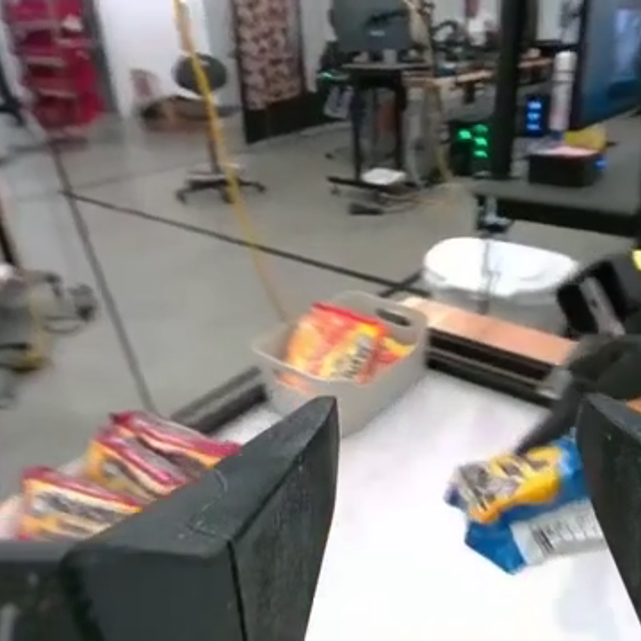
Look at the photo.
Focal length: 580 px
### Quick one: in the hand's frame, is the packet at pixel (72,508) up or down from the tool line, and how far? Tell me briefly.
Shift 8.6 inches down.

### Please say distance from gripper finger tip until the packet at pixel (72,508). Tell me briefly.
That's about 16.8 inches.

